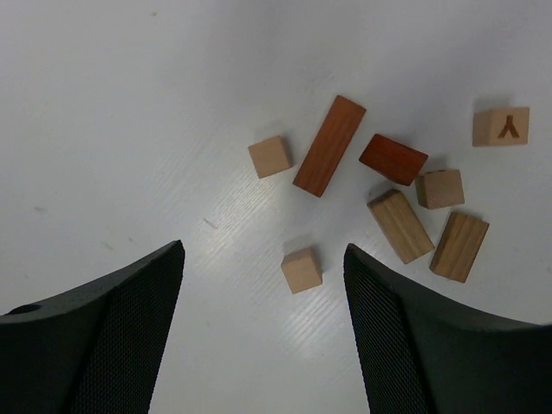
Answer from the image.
(1) With 12 o'clock as straight ahead, which is closer to the direction of the tan cube located at (501, 125) for a viewer at the camera looking where it looks: 9 o'clock or 3 o'clock?
Solution: 3 o'clock.
(2) To avoid crossing, the arm entering from the image's right edge should take which object, the small cube located at (302, 271) or the tan cube located at (501, 125)?
Solution: The tan cube.
(3) If the image were rotated 180 degrees, which side of the tan block located at (392, 210) would the small cube located at (302, 271) be on, right or left?
Solution: Right.
(4) Measuring sideways from the tan block located at (392, 210), which edge of the frame, right or left, could a ruler reach only in the longest distance?
Solution: Left.
